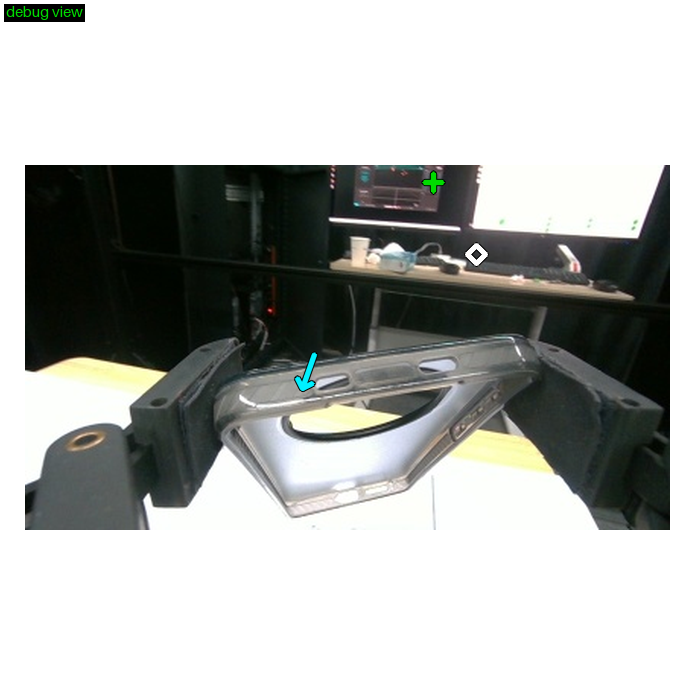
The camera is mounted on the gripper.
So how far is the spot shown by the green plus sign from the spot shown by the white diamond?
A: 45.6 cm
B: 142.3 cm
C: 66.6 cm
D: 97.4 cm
A: 45.6 cm
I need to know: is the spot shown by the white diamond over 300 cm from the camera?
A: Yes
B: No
B: No
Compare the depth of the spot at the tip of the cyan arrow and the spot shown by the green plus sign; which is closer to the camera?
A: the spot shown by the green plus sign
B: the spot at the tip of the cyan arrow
B: the spot at the tip of the cyan arrow
